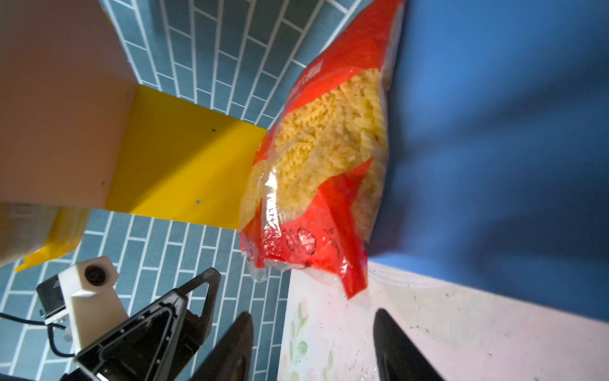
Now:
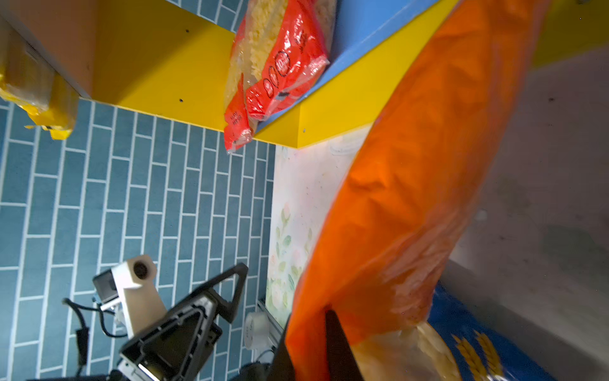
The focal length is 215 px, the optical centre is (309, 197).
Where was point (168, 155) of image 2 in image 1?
[185, 234]
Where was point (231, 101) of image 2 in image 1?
[247, 223]
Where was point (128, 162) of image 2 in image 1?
[144, 242]
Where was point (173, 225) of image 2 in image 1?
hidden
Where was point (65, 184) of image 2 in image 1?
hidden
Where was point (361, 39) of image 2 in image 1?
[427, 267]
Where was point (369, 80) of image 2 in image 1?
hidden
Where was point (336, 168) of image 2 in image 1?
[366, 292]
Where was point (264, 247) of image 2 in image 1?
[277, 335]
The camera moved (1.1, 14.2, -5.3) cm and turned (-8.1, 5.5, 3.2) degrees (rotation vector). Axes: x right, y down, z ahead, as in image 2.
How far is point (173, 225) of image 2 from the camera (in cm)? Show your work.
In image 1: hidden, so can't triangulate
Depth ≈ 60.7 cm
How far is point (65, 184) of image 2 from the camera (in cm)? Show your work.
In image 1: hidden, so can't triangulate
Depth ≈ 49.4 cm
